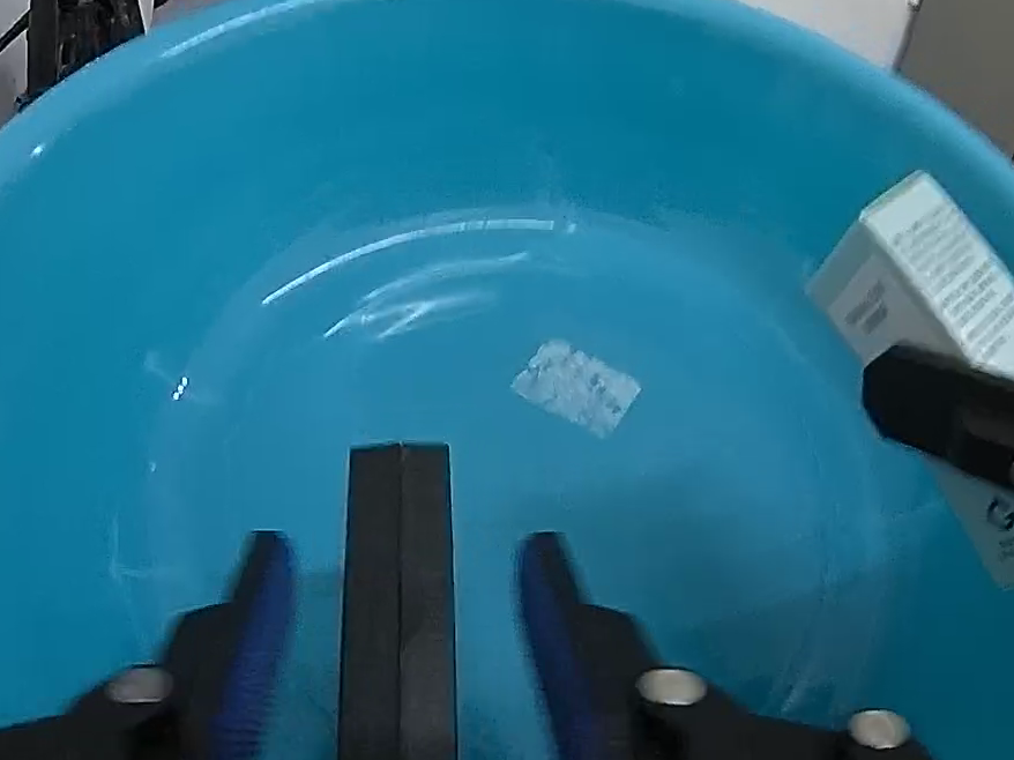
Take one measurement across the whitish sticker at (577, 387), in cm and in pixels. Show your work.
Physical size ≈ 3.7 cm
Edges: (529, 362), (625, 412)
Apparent size = √((625 − 529)² + (412 − 362)²) = 108 px
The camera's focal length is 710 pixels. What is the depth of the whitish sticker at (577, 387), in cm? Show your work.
Depth = focal length × physical size ÷ apparent size = 710 × 3.7 ÷ 108 = 24.3 cm
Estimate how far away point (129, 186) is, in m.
0.19
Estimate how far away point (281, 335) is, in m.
0.24
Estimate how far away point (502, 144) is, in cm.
25.5
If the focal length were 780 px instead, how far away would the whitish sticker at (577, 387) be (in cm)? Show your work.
Depth = focal length × physical size ÷ apparent size = 780 × 3.7 ÷ 108 = 26.7 cm
